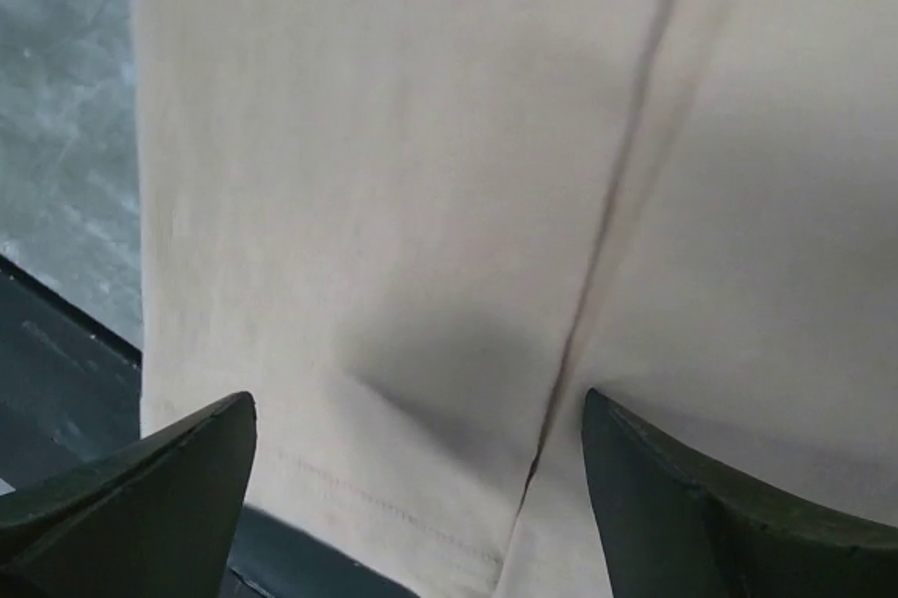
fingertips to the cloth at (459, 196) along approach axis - 0.034 meters
